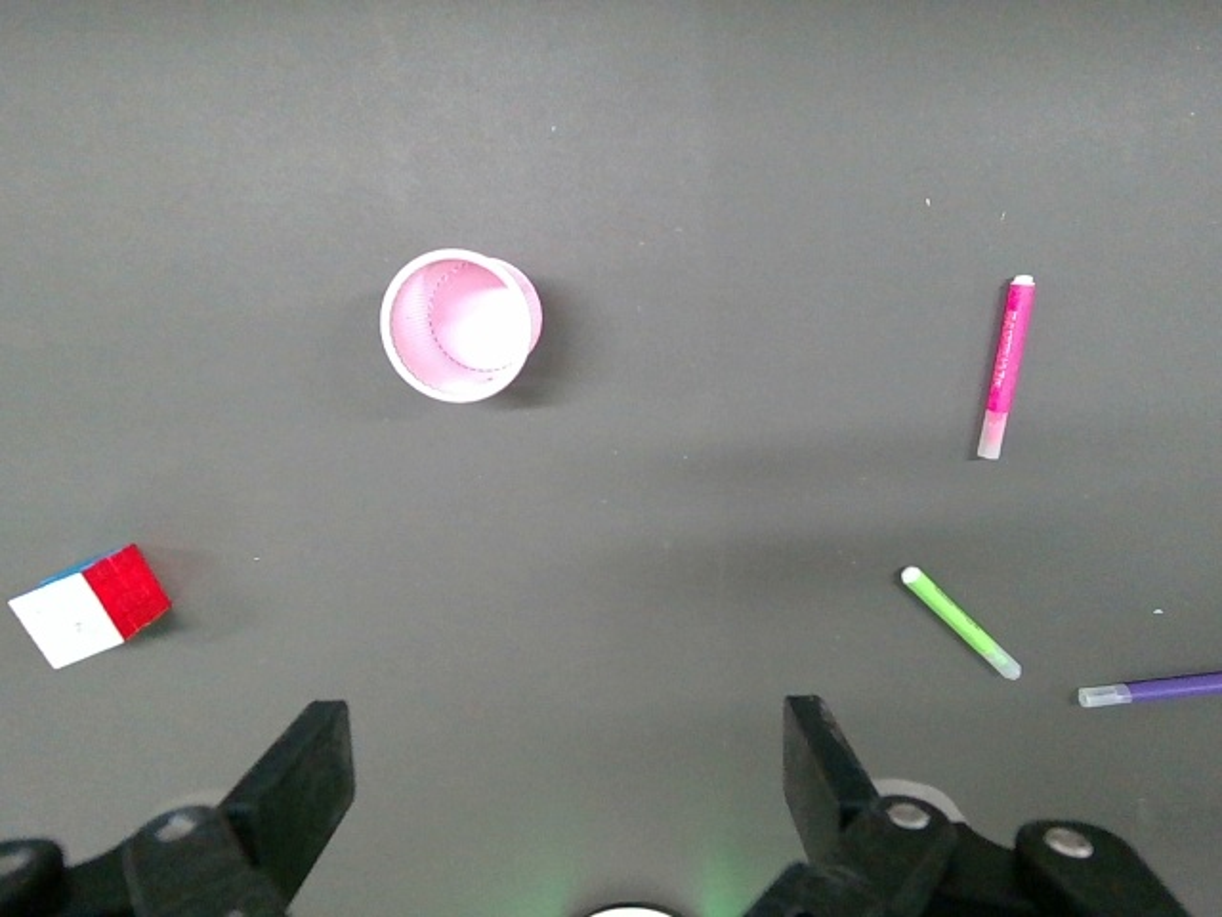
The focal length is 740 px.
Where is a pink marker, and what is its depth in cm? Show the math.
Location: (1007, 367)
Edge pixels: (989, 460), (1024, 276)
Apparent span = sqrt((1024 - 989)**2 + (460 - 276)**2) = 187 px
True span ~ 13.4 cm
Distance from the camera = focal length * true span / apparent span = 740 * 13.4 / 187 = 53.0 cm
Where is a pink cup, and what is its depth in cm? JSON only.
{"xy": [459, 327], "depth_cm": 53.3}
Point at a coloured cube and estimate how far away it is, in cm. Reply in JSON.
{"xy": [90, 604], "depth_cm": 53.2}
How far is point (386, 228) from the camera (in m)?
0.519
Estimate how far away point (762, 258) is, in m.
0.522
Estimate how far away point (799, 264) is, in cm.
52.3
